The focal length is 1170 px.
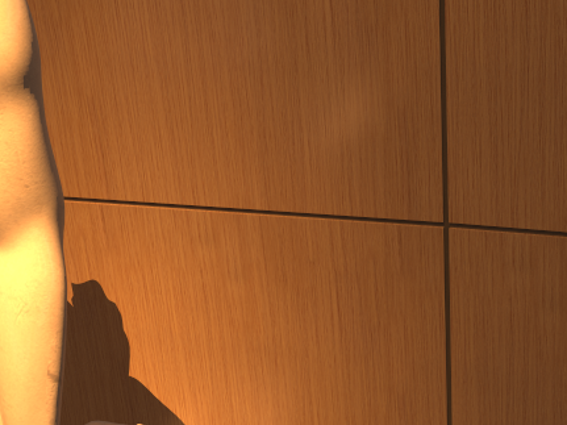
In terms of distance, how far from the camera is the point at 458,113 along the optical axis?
1673 mm

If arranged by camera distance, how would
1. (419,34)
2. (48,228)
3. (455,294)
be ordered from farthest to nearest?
(455,294)
(419,34)
(48,228)

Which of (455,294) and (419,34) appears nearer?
(419,34)

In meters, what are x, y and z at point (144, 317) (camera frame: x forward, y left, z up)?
(2.00, 0.24, -0.18)

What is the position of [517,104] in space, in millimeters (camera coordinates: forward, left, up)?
(1640, -327, 151)

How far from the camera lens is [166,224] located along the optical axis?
6.25 ft

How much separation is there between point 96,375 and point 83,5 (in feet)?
2.27

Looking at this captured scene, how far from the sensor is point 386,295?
6.05 ft

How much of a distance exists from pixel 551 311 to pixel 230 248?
0.51m

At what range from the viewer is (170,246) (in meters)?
1.92

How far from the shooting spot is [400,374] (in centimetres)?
190

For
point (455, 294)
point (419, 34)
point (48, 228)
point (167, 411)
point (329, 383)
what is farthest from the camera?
point (167, 411)

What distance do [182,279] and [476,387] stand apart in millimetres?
507

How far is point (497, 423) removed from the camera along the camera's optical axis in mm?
1889

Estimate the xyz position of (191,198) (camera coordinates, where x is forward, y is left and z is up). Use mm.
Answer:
(1867, 148, 23)

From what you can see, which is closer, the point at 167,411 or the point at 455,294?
the point at 455,294

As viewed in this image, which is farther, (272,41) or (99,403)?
(99,403)

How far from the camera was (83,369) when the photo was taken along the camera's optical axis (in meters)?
2.10

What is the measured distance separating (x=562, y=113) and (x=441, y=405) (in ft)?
1.79

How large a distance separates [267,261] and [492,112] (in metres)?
0.45

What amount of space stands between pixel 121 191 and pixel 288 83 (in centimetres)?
36

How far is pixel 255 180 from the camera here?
1819 mm

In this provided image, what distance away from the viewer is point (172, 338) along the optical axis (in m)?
2.01
